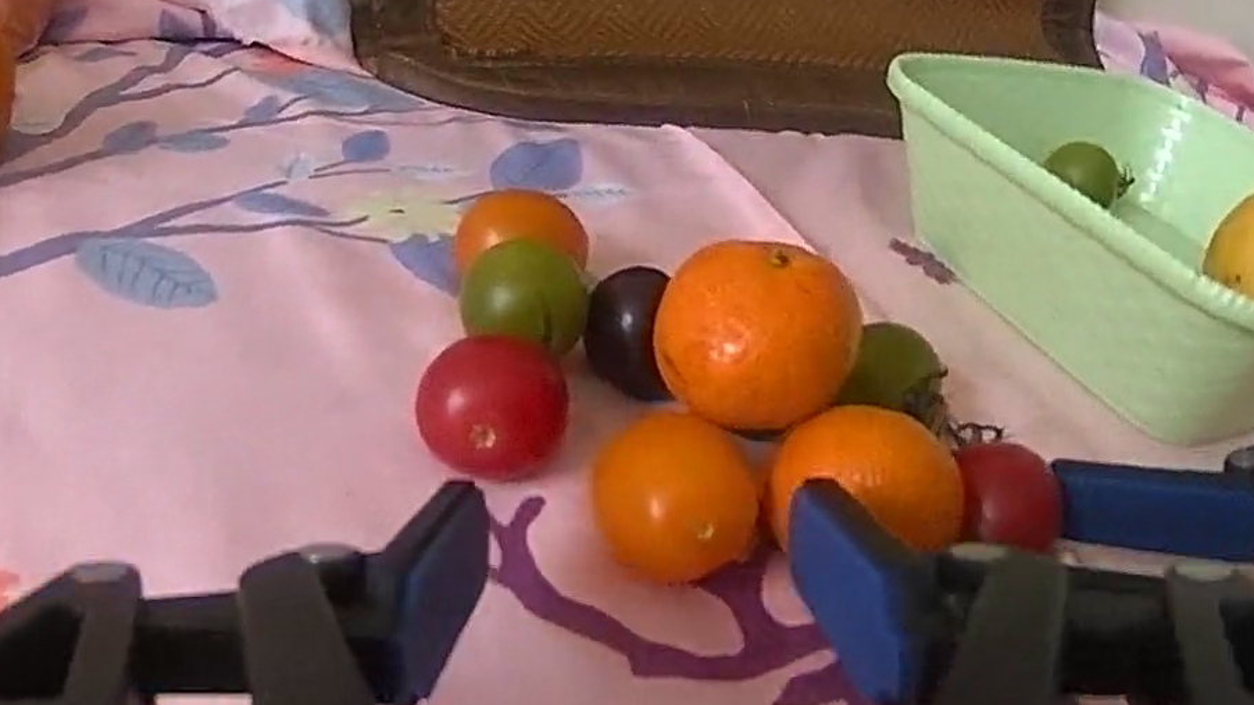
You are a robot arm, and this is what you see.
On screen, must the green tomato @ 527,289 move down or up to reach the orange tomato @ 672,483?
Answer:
down
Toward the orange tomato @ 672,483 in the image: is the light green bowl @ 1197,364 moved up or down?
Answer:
down
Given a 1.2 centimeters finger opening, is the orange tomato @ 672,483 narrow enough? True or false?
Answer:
false
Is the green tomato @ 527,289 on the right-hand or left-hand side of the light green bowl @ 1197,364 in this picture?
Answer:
left
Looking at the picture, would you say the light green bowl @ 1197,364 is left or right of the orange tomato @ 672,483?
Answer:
right
